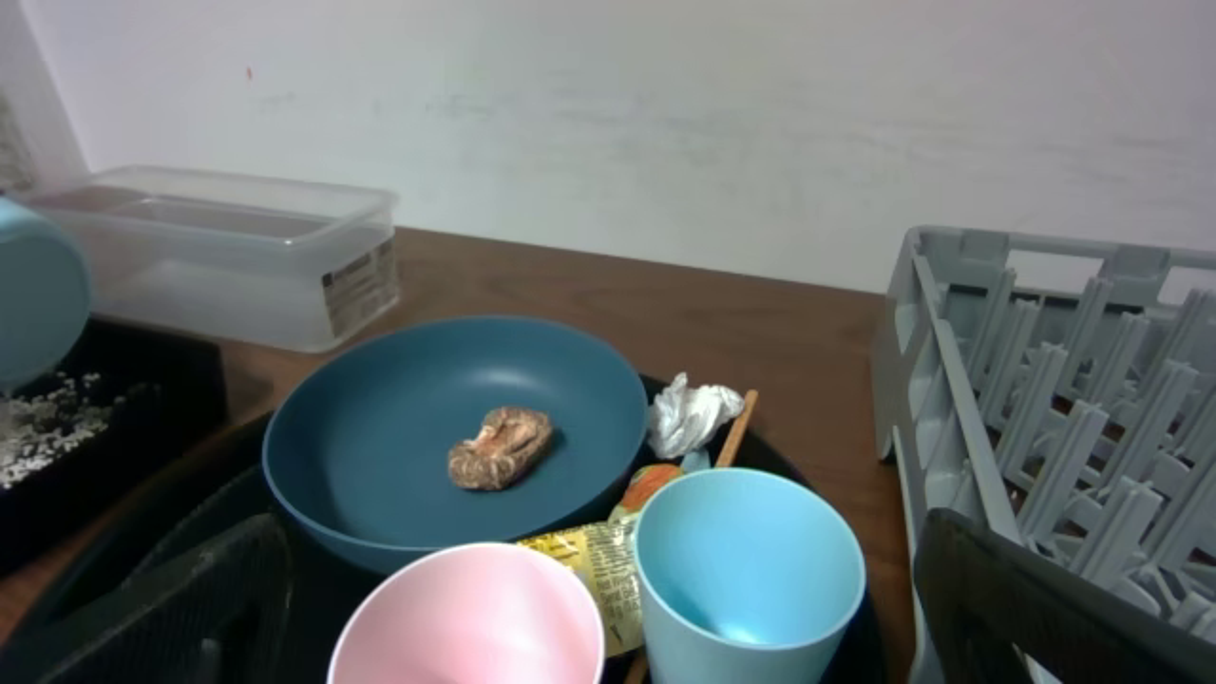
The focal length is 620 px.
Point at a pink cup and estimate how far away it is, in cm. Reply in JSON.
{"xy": [483, 616], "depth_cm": 21.2}
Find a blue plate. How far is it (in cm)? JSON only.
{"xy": [369, 424], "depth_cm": 37.9}
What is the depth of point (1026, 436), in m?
0.332
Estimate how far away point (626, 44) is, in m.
0.558
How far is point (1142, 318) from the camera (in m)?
0.377
